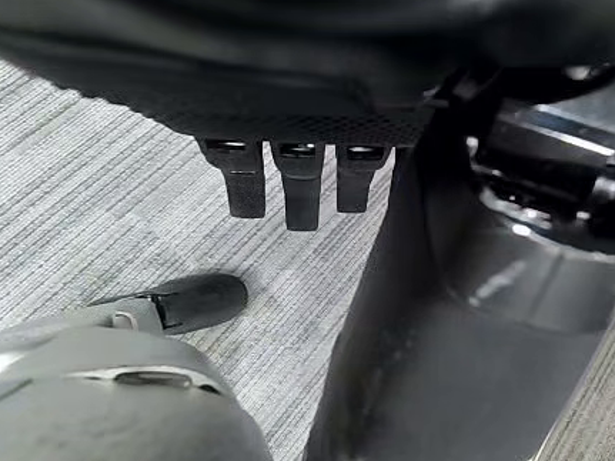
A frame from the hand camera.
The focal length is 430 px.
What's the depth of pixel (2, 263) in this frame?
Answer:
around 58.0 cm
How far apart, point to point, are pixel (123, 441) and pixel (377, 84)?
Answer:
around 14.9 cm
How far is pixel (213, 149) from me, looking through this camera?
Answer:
around 11.7 cm
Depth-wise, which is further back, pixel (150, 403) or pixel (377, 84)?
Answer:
pixel (150, 403)
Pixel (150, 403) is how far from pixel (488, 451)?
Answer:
around 14.7 cm
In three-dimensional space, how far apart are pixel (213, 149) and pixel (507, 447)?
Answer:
around 9.3 cm
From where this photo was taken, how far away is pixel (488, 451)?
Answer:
around 6.5 cm
